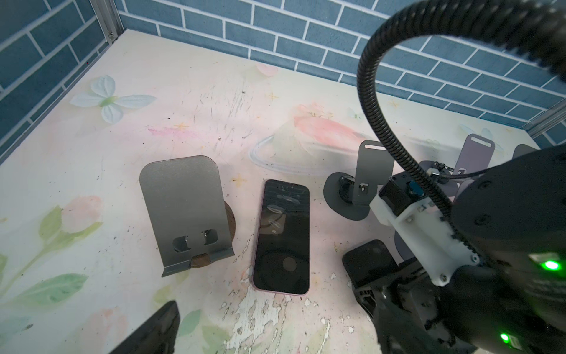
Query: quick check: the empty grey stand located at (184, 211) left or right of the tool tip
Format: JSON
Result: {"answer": "left"}
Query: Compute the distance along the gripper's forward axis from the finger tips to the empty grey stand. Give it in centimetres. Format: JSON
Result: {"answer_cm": 10.6}
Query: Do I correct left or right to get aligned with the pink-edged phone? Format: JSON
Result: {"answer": "right"}
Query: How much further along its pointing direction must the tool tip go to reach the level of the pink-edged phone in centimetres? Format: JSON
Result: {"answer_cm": 15.6}
